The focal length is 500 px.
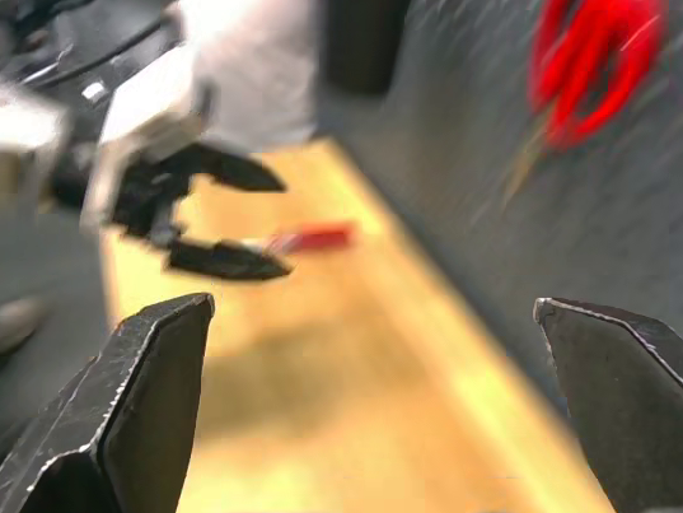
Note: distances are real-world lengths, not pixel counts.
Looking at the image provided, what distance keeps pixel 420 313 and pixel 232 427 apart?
0.624ft

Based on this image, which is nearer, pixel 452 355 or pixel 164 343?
pixel 164 343

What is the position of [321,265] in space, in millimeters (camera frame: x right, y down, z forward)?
(-20, 8, 490)

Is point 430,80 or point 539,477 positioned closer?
point 539,477

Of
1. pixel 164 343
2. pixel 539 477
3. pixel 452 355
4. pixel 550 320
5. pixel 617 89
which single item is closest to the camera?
pixel 164 343

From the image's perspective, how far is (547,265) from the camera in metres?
0.355

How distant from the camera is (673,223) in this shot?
10.37 inches

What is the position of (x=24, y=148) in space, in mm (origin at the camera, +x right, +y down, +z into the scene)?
(-185, -63, 288)

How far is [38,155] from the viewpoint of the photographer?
0.963ft

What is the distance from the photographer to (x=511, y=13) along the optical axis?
32.6 centimetres

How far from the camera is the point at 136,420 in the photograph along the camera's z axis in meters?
0.065

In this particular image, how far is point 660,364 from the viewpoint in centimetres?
7.1

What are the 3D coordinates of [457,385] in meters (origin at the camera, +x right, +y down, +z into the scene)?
(0.091, 0.101, 0.395)

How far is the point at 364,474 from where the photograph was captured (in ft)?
1.098

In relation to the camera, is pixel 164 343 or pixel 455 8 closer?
pixel 164 343

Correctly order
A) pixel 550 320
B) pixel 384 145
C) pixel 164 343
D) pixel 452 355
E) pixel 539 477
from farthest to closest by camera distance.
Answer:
1. pixel 384 145
2. pixel 452 355
3. pixel 539 477
4. pixel 550 320
5. pixel 164 343

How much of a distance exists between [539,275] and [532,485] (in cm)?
14.4

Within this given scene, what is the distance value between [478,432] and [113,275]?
33.2 cm

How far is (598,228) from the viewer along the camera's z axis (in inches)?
12.07

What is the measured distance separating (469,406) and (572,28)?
263 millimetres

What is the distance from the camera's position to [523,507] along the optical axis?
0.325 m

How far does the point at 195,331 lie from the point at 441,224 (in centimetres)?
39.7

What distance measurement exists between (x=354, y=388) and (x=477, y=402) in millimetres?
94
